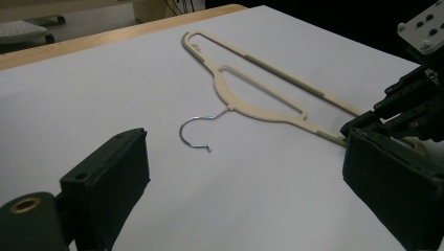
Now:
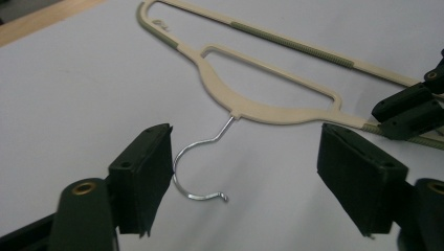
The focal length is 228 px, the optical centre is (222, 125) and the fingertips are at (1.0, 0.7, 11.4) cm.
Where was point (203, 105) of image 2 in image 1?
[211, 98]
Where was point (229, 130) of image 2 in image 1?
[223, 116]
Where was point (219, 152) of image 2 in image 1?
[213, 126]
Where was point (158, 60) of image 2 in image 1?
[189, 68]
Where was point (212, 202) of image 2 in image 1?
[200, 150]
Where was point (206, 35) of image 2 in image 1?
[226, 59]
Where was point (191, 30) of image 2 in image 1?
[215, 54]
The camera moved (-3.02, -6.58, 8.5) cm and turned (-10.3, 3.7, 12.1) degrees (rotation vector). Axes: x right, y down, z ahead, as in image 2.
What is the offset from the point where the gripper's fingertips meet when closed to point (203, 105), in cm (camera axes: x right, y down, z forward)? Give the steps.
In image 1: (211, 98)
Lens distortion: small
Corrected for the turn = (211, 98) rotated by (10.3, -3.7, -12.1) degrees = (185, 60)
Shift in y = 60 − 105 = -45 px
Pixels from centre = 60 − 125 = -65 px
Depth = (focal length × move down − pixels from centre × move ahead) ÷ shift = (228 × (-6.58) − (-65) × 8.5) ÷ (-45) = (-1500.24 − (-552.5)) ÷ (-45) = -947.74 ÷ (-45) = 21.1 cm
Right of the camera = (x − centre x) × depth ÷ focal length = (203 − 222) × 21.1 ÷ 228 = -1.8 cm
Down from the camera = (y − centre y) × depth ÷ focal length = (105 − 125) × 21.1 ÷ 228 = -1.9 cm
Offset = (right, down, depth) − fingertips = (-1.8, -1.9, 21.1) − (1.0, 0.7, 11.4) = (-2.8, -2.6, 9.7) cm
Would the fingertips close on that exact spot? no
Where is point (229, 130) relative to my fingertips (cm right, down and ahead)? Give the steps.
In image 1: (223, 116)
Lens distortion: small
Corrected for the turn = (223, 116) rotated by (10.3, -3.7, -12.1) degrees = (202, 76)
Shift in y = 76 − 130 = -54 px
Pixels from centre = 76 − 125 = -49 px
Depth = (focal length × move down − pixels from centre × move ahead) ÷ shift = (228 × (-6.58) − (-49) × 8.5) ÷ (-54) = (-1500.24 − (-416.5)) ÷ (-54) = -1083.74 ÷ (-54) = 20.1 cm
Right of the camera = (x − centre x) × depth ÷ focal length = (229 − 222) × 20.1 ÷ 228 = 0.6 cm
Down from the camera = (y − centre y) × depth ÷ focal length = (130 − 125) × 20.1 ÷ 228 = 0.4 cm
Offset = (right, down, depth) − fingertips = (0.6, 0.4, 20.1) − (1.0, 0.7, 11.4) = (-0.4, -0.3, 8.7) cm
Would the fingertips close on that exact spot? no
